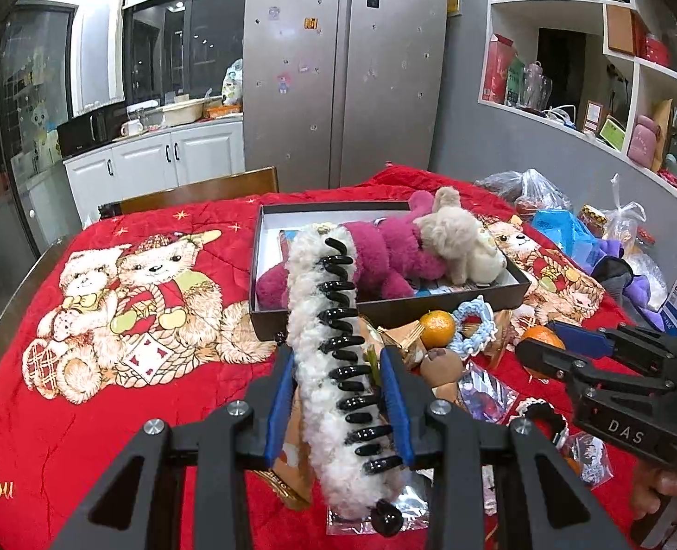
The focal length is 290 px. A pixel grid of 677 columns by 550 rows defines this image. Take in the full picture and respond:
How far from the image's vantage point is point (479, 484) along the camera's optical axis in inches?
1.79

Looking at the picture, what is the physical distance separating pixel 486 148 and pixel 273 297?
111.0 centimetres

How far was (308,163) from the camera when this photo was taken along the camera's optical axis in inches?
48.44

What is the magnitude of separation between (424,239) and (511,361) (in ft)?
0.528

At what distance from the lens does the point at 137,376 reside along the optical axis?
0.672 ft

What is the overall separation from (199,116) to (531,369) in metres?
1.919

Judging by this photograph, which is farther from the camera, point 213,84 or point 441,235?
point 213,84

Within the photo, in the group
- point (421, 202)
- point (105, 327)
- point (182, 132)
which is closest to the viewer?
point (105, 327)

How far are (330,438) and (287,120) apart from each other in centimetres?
125.0

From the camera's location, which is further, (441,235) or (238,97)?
(238,97)

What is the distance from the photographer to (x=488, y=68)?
0.814 metres

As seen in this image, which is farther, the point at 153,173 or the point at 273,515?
the point at 153,173

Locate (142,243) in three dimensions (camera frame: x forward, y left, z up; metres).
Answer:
(0.373, 0.311, 0.051)

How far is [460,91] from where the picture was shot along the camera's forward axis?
3.348ft

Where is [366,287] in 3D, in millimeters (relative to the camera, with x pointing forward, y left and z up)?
(273, -27, -12)

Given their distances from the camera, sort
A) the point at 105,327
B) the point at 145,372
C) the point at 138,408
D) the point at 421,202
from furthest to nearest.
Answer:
the point at 421,202
the point at 105,327
the point at 145,372
the point at 138,408

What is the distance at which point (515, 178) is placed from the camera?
61.6 cm

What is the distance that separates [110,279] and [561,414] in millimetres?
558

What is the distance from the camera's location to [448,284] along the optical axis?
0.324 metres

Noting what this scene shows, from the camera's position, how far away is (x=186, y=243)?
0.375 meters

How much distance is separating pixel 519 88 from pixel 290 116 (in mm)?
954

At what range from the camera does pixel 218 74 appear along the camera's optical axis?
4.865 feet

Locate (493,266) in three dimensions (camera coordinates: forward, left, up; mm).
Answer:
(300, -182, 10)
